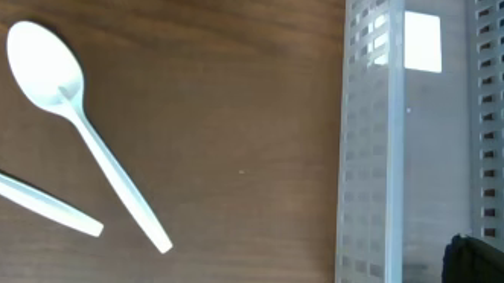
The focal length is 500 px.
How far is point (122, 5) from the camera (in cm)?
33.9
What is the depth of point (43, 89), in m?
0.312
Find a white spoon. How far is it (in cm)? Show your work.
Location: (44, 66)
Edges: (18, 24), (139, 225)
Size in pixels = √((139 − 18)² + (225 − 24)²) = 235 px
True size ≈ 15.0 cm
Depth = focal length × true size / size in pixels = 500 × 15.0 / 235 = 31.9 cm
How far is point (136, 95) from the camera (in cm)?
32.8
